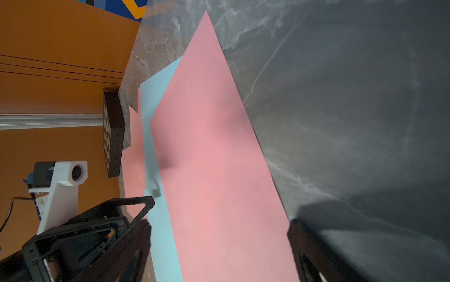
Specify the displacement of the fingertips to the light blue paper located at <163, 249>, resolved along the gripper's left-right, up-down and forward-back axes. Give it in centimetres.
left 11.1, then down 22.5, then forward 11.8
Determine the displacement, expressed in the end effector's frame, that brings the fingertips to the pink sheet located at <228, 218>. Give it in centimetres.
right 0.7, then down 4.2, then forward 3.8
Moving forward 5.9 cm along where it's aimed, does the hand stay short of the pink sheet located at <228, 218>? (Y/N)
N
